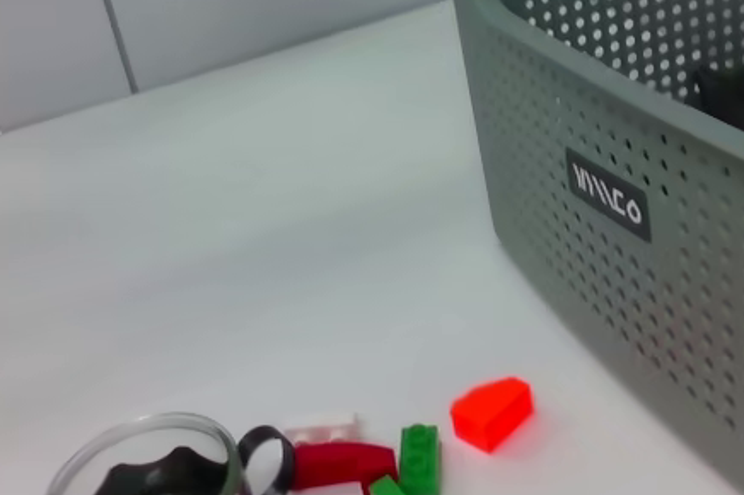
If you covered the half of the photo that does show the small red plastic block seen at (490,410), which half would stay visible, left or right?
Answer:
left
Which direction, left or right, would you tug the small red plastic block seen at (490,410) to get it nearer the middle of the image?
Answer:
left
